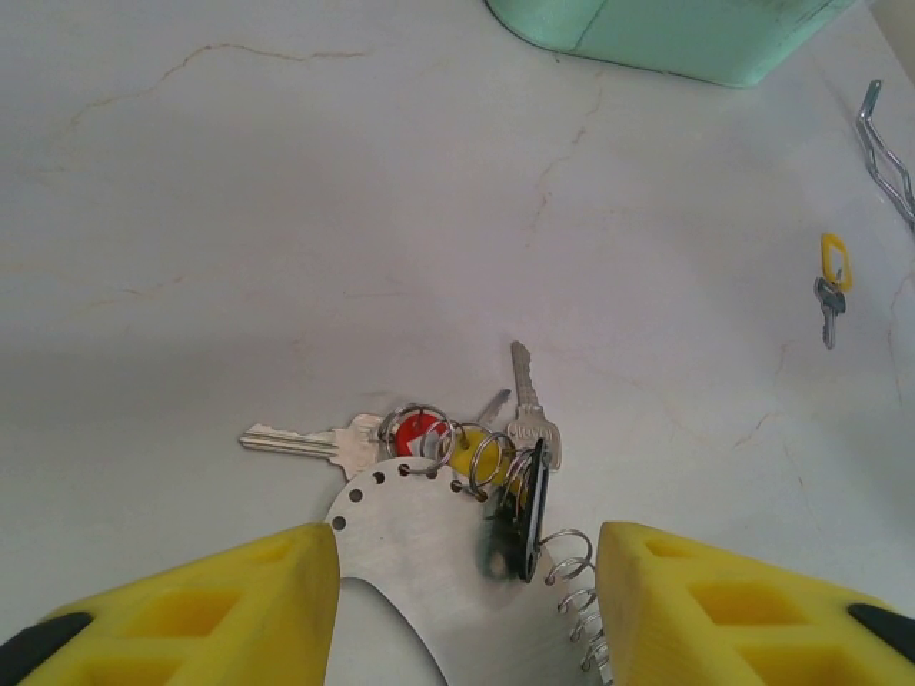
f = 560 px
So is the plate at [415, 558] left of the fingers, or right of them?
Left
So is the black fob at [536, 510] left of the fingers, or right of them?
Right
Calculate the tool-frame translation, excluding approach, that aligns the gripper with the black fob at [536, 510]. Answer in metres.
0.02 m right and 0.06 m down
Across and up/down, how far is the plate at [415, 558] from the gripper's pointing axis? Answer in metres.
0.02 m left and 0.07 m down
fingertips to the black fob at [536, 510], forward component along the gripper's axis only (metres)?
0.08 m
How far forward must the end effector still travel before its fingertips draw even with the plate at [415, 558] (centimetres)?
6 cm
